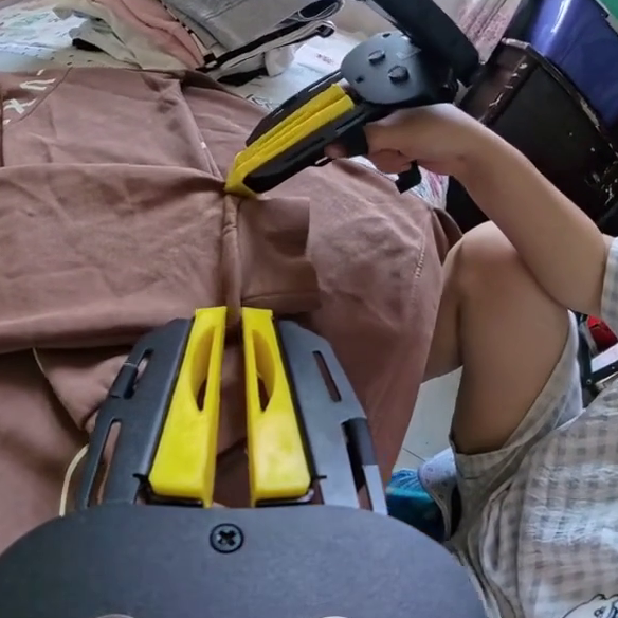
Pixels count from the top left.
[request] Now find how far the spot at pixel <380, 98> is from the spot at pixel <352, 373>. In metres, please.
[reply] 0.186 metres
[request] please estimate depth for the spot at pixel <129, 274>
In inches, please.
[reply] 7.0 inches
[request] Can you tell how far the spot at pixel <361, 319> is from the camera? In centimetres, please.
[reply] 24.1 centimetres
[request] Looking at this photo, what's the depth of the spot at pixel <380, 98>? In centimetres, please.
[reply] 15.9 centimetres
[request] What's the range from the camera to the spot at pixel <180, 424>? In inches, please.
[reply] 2.7 inches
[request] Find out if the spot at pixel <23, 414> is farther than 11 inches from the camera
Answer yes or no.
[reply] No
